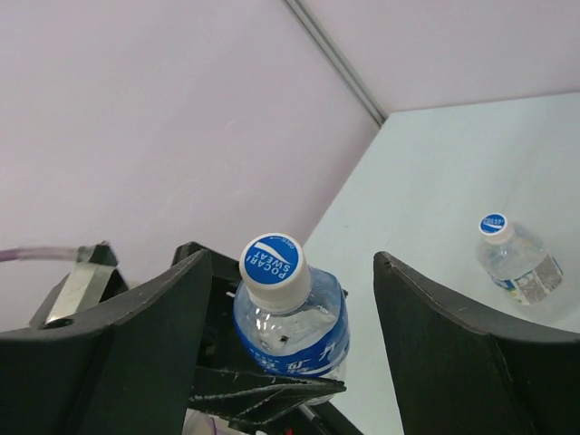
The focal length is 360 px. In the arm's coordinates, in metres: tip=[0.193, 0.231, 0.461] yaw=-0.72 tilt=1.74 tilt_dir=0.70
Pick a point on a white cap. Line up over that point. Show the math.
White cap: pixel (275, 271)
Going straight down, the gripper lands at: (302, 268)
Error right in the picture ≈ -0.011 m
Error up in the picture ≈ 0.002 m
Picture right, in the arm's axes = (cos(yaw), sin(yaw)) = (cos(-0.72), sin(-0.72)) = (0.752, -0.659)
Picture up, in the arm's axes = (-sin(yaw), cos(yaw)) = (0.659, 0.752)
Move = error right * picture right + error up * picture up = -0.011 * (0.752, -0.659) + 0.002 * (0.659, 0.752) = (-0.007, 0.009) m
Goal = tip + move = (0.193, 0.231) + (-0.007, 0.009) = (0.186, 0.240) m
Distance to move = sqrt((-0.007)^2 + 0.009^2) = 0.011 m
Lined up before the move (within 0.02 m)? 0.011 < 0.02, so yes
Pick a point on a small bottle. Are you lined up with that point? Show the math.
Small bottle: pixel (514, 256)
Going straight down, the gripper lands at: (302, 268)
Error right in the picture ≈ 0.075 m
Error up in the picture ≈ 0.167 m
Picture right, in the arm's axes = (cos(yaw), sin(yaw)) = (cos(-0.72), sin(-0.72)) = (0.752, -0.659)
Picture up, in the arm's axes = (-sin(yaw), cos(yaw)) = (0.659, 0.752)
Move = error right * picture right + error up * picture up = 0.075 * (0.752, -0.659) + 0.167 * (0.659, 0.752) = (0.166, 0.076) m
Goal = tip + move = (0.193, 0.231) + (0.166, 0.076) = (0.359, 0.307) m
Distance to move = sqrt(0.166^2 + 0.076^2) = 0.183 m
Lined up (within 0.02 m)? 0.183 >= 0.02, so no
